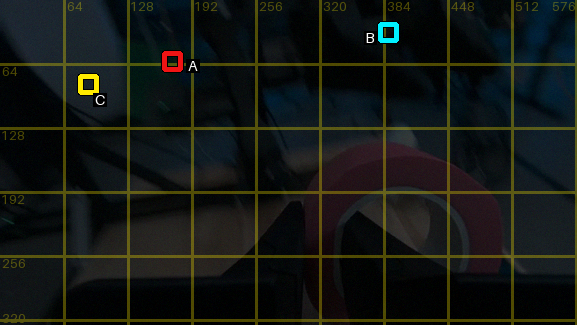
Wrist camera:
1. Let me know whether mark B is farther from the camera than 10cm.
Yes.
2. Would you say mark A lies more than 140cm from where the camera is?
Yes.
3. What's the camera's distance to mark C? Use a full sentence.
The depth at mark C is 296.3cm.
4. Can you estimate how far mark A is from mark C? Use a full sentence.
Mark C and mark A are 86.8cm apart.
